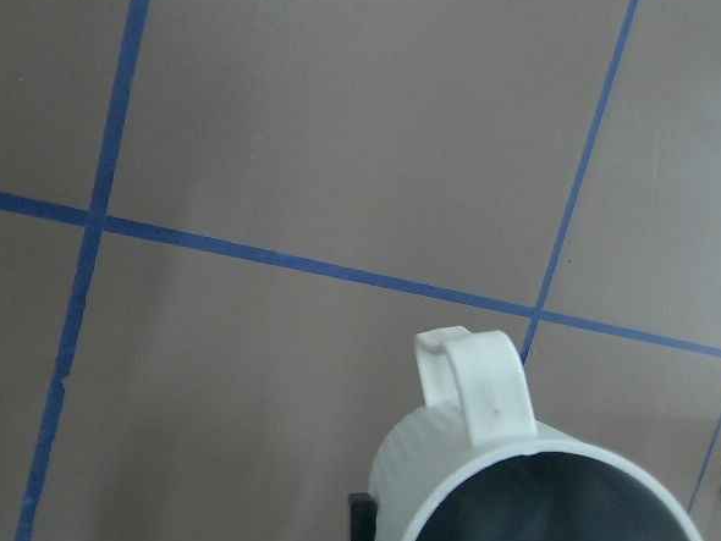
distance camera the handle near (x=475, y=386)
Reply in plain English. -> It's about 17.6 cm away.
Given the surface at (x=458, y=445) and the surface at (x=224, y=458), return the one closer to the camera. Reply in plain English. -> The surface at (x=458, y=445) is closest.
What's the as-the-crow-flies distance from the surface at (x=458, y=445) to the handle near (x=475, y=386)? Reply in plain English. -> Estimated: 1.9 cm.
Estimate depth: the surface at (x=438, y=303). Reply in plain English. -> Roughly 48.3 cm.
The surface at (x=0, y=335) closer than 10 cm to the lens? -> No
